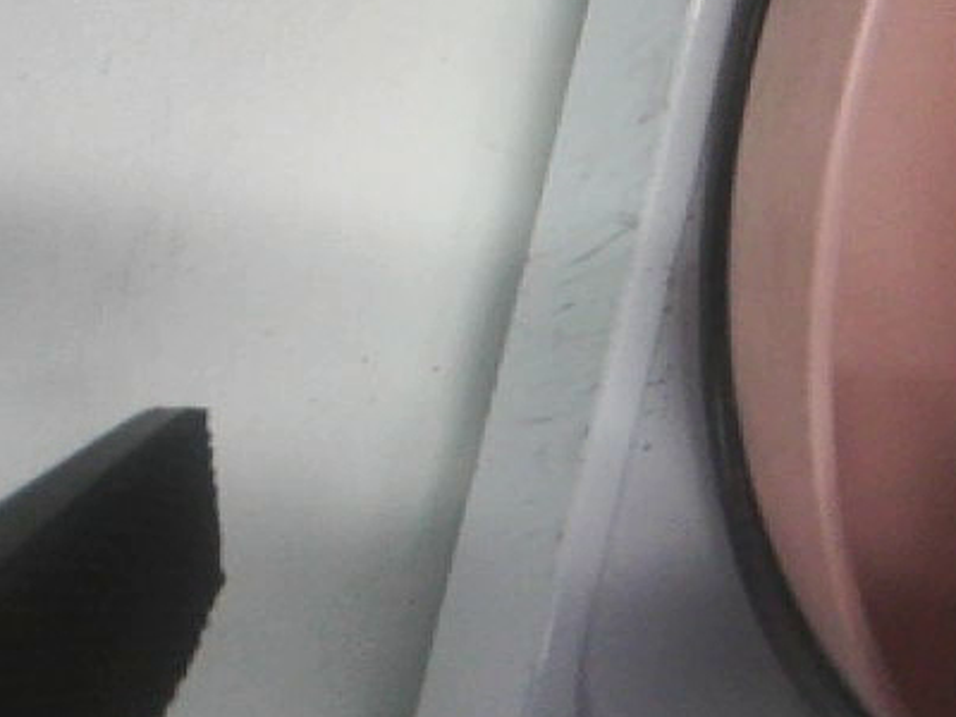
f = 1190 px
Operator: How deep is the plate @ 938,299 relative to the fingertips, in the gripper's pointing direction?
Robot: 7.5 cm
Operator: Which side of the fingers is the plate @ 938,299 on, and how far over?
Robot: right: 4.9 cm
